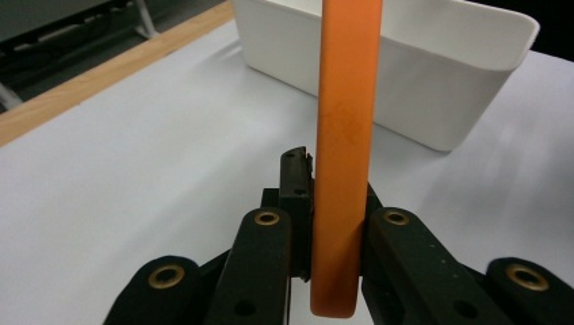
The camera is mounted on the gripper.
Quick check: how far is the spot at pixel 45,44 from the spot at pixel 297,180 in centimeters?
226.3
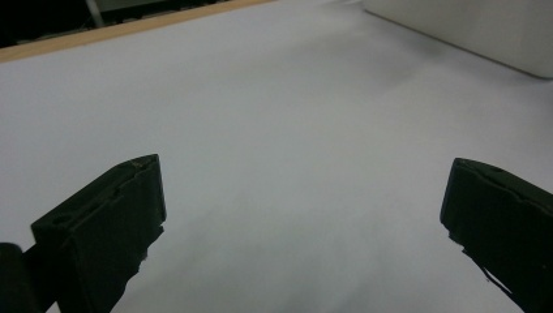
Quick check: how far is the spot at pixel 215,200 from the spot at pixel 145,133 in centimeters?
9.0
